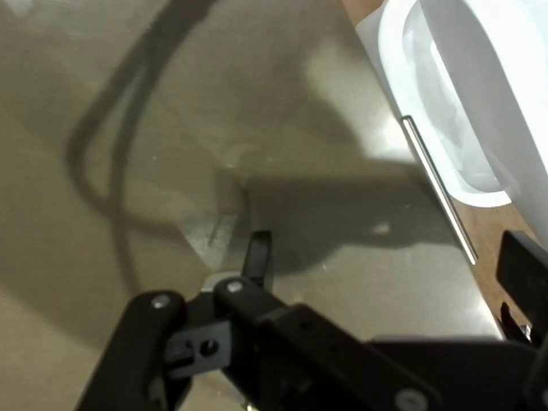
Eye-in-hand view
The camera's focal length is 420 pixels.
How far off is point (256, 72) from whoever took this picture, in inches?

Depth: 6 in.

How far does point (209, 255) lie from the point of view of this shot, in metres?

Approximately 0.18 m.

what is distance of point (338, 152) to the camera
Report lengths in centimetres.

I'd estimate 16 cm.

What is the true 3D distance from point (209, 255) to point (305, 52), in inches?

That's roughly 3 in.

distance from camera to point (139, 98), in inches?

About 6 in from the camera.

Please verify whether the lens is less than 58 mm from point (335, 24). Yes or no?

No.

